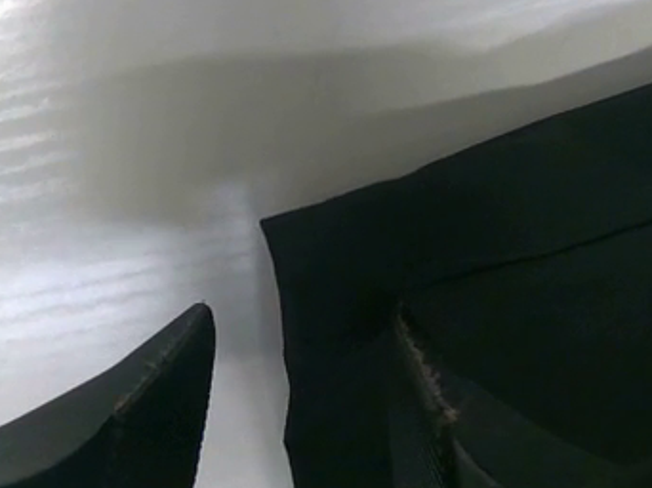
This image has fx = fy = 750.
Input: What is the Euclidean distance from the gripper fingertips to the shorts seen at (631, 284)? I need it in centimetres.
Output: 8.9
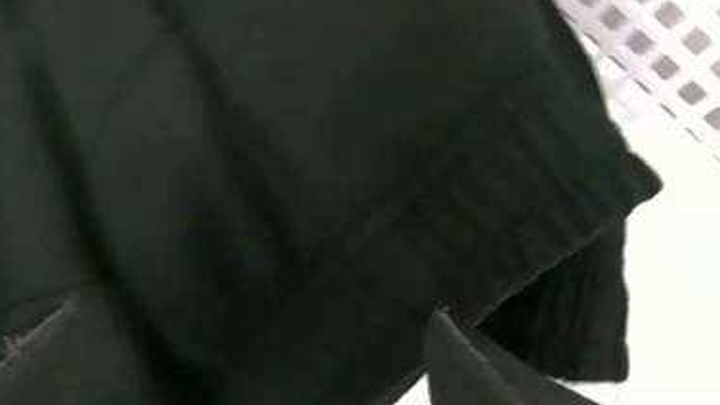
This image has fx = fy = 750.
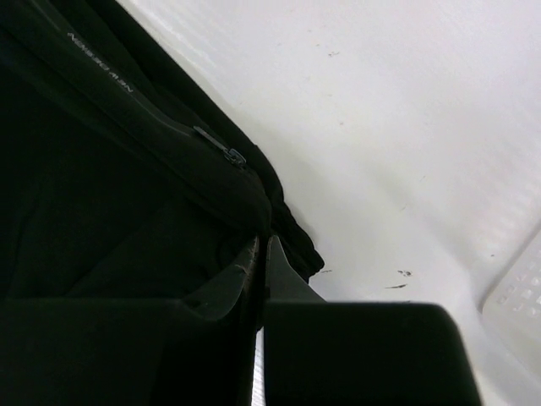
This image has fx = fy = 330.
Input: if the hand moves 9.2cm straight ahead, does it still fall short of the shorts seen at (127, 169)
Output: No.
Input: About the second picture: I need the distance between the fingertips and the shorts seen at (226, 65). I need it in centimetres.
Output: 6.6
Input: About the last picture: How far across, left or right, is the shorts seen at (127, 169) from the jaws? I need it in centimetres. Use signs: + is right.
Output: -7.5
